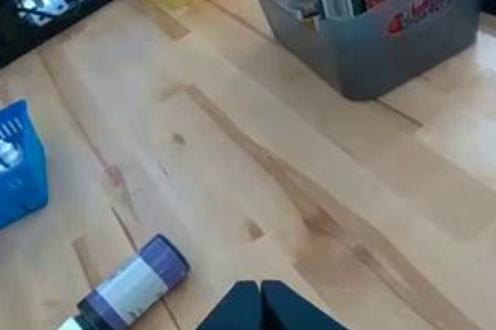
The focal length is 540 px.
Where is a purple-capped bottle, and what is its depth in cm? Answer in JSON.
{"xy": [151, 272], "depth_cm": 36.1}
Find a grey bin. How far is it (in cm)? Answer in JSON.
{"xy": [365, 60], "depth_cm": 40.6}
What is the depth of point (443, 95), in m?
0.414
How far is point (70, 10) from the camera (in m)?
0.751
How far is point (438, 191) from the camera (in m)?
0.358
